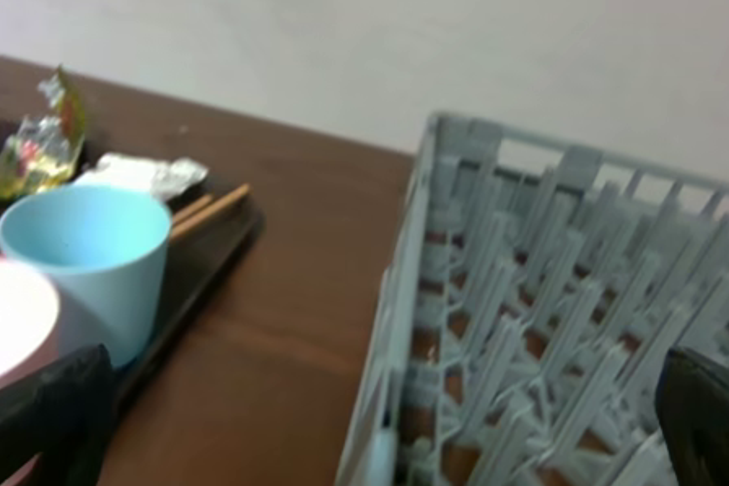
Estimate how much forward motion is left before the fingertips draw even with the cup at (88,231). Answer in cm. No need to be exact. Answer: 19 cm
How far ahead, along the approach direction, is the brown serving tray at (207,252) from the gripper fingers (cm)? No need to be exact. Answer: 27 cm
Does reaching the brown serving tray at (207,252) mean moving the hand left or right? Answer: Left
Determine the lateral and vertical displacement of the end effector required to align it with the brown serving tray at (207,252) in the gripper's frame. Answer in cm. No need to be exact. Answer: 14 cm left, 13 cm down
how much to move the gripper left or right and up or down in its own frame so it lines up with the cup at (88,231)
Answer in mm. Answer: 173 mm left, 69 mm down
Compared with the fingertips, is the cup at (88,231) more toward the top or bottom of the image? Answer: Top
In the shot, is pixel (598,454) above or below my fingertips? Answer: Below
